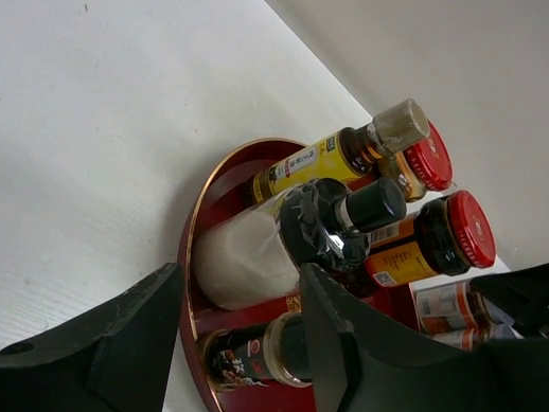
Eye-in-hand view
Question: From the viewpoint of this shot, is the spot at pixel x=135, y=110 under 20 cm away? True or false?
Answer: False

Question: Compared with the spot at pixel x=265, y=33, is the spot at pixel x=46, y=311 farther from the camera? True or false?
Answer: False

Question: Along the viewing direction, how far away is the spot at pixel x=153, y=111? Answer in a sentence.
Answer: The depth is 31.8 cm.

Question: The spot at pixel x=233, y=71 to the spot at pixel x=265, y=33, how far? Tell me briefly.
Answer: Roughly 10.4 cm.

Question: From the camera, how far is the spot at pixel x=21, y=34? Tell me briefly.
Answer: Approximately 26.1 cm.

